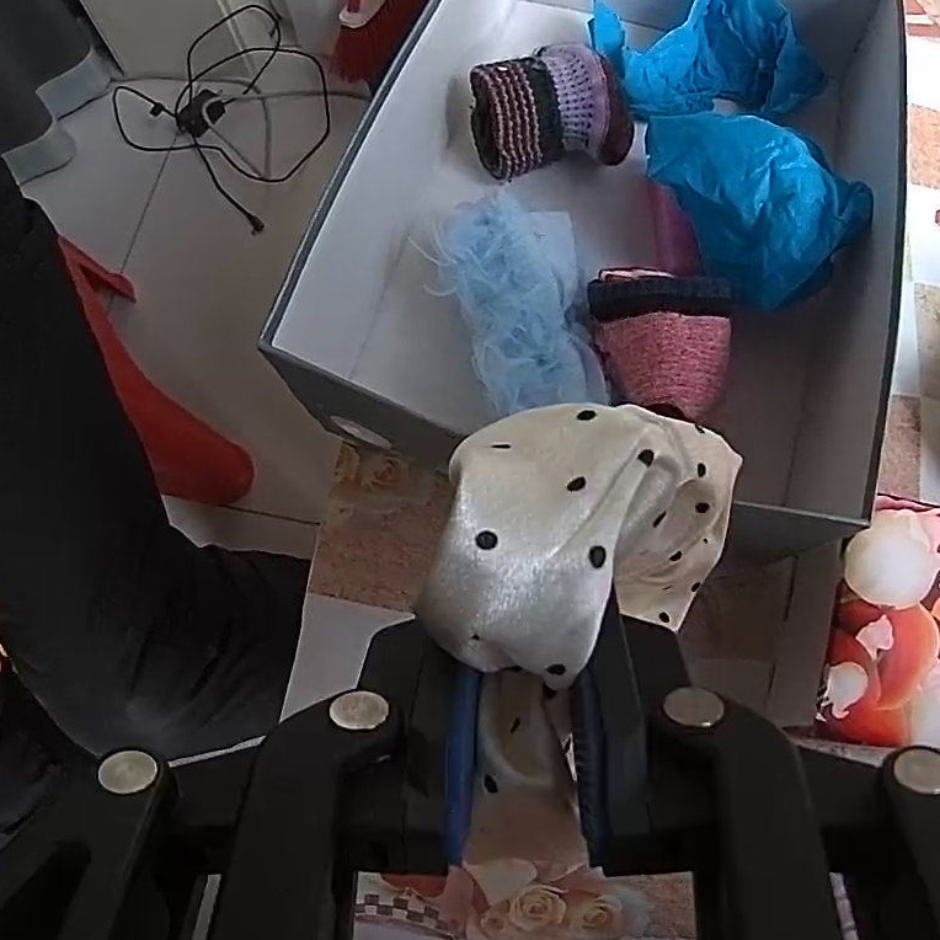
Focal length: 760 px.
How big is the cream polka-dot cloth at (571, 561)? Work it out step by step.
Physical span ≈ 3.7 cm
Edge pixels: (543, 683), (609, 406)
Apparent span = √((609 − 543)² + (683 − 406)²) = 285 px
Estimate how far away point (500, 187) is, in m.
0.366
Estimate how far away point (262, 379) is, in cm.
94.7
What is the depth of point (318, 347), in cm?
28.3
